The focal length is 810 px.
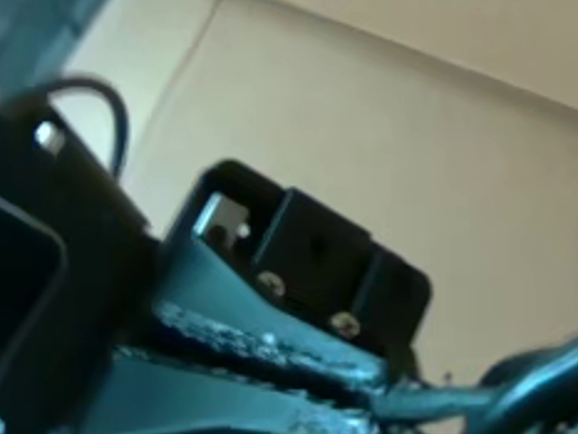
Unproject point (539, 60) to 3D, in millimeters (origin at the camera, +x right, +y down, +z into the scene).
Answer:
(324, -203, 997)

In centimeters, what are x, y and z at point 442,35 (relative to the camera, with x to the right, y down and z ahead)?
(20.3, -23.9, 103.6)

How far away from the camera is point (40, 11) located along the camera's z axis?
12.271 ft

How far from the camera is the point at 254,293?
165 mm

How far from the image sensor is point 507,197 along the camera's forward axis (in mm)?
1106

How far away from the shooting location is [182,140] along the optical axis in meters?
1.158

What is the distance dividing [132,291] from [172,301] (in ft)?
0.081

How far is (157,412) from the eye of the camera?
166mm

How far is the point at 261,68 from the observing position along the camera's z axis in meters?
1.178

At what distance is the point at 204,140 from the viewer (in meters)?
1.154

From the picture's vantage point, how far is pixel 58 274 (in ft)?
0.626

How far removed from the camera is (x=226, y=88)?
1174mm

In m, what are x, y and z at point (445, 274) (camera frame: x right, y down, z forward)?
(0.212, 0.077, 1.073)

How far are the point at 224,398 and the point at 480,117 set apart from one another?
3.416 ft
